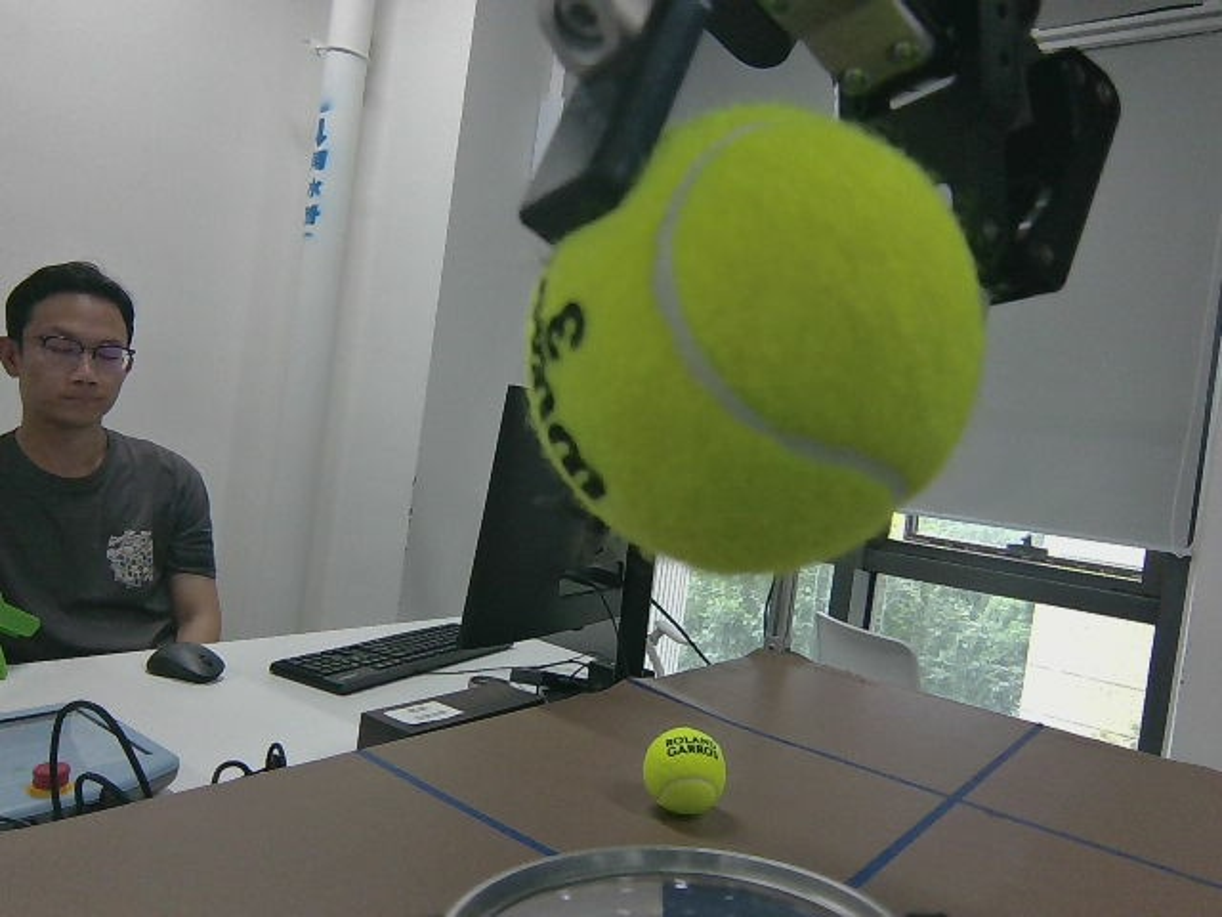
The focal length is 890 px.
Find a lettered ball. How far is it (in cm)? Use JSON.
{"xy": [757, 339], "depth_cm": 10.9}
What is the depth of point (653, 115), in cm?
12.6
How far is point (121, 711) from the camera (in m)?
1.061
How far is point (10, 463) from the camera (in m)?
1.433
